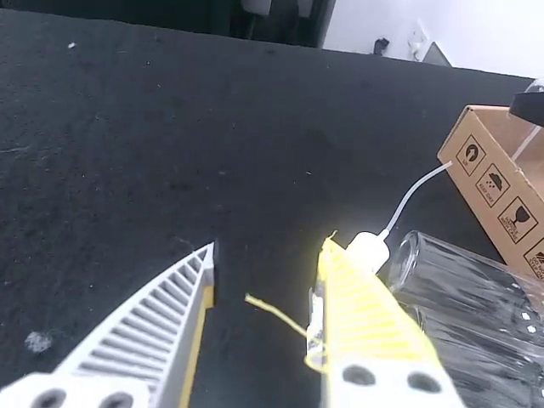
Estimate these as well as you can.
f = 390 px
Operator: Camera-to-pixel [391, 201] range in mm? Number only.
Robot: 285
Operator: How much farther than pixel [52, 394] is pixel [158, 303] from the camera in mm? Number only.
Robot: 31
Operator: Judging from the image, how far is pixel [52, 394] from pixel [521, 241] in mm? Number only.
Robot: 276
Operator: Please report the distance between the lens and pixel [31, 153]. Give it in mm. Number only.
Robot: 255
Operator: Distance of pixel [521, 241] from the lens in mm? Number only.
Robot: 252
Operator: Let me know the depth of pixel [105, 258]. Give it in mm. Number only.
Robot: 214
